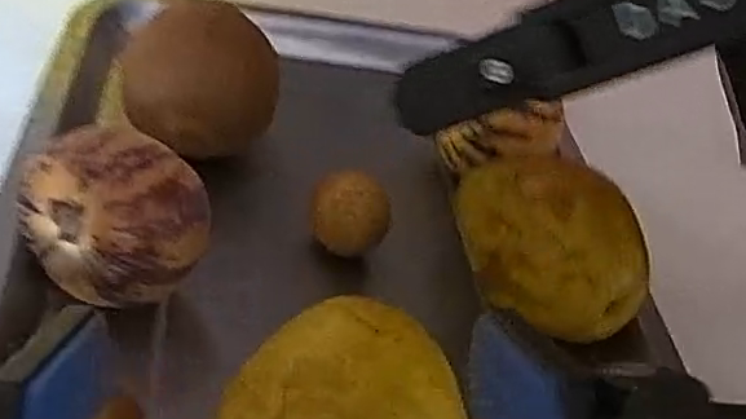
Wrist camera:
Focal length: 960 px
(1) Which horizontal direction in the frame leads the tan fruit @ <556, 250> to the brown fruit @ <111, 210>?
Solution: left
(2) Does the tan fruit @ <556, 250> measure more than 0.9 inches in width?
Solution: Yes.
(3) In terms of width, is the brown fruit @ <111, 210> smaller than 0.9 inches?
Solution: No.
